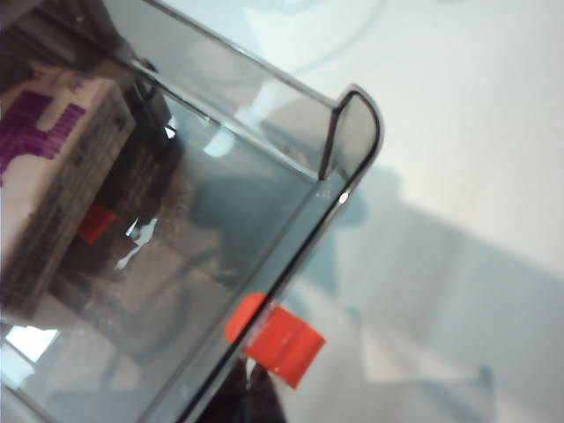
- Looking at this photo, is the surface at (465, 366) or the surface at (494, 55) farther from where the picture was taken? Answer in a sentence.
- It would be the surface at (494, 55).
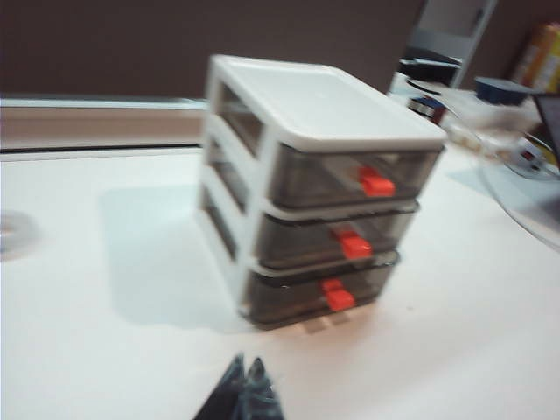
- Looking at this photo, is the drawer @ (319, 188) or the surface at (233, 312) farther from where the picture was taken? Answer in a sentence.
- It would be the surface at (233, 312).
